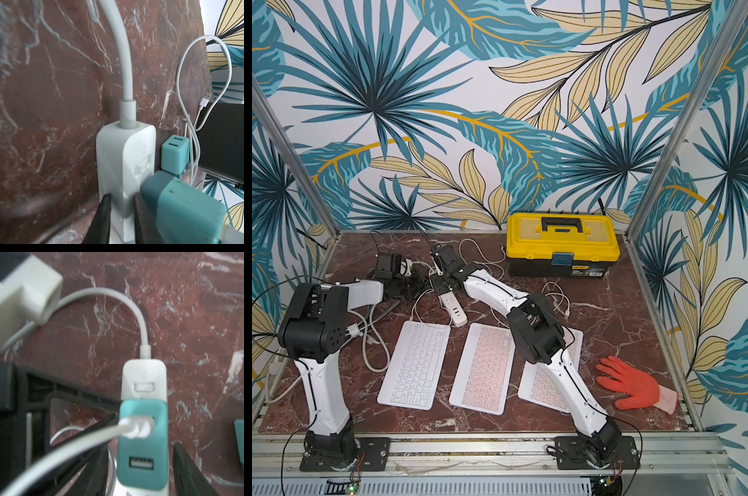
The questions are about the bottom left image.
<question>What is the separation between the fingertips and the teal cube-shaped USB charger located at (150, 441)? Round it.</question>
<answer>2 centimetres away.</answer>
